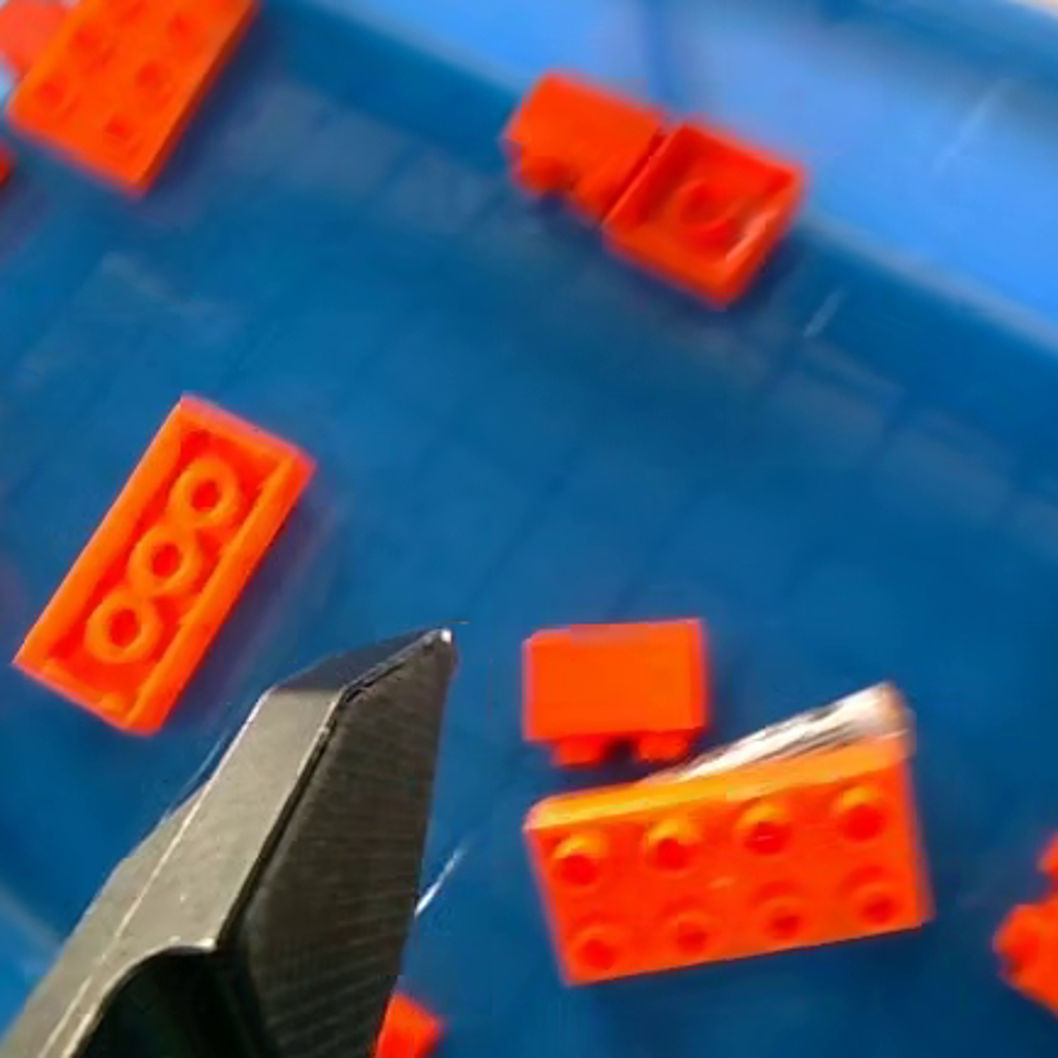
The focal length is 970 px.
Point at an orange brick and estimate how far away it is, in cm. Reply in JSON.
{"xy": [727, 852], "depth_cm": 14.6}
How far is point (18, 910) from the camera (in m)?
0.174
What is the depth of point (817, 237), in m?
0.189
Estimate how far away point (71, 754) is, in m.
0.180
